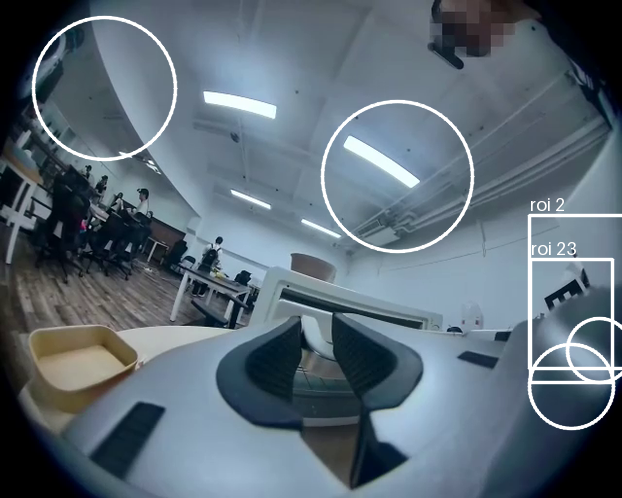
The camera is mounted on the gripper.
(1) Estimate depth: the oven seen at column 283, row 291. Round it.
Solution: ~0.2 m
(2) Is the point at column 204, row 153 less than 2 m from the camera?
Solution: No
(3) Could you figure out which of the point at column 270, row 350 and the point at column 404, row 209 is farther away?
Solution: The point at column 404, row 209
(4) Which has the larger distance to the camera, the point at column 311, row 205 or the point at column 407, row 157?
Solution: The point at column 311, row 205
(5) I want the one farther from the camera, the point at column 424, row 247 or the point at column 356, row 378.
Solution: The point at column 424, row 247
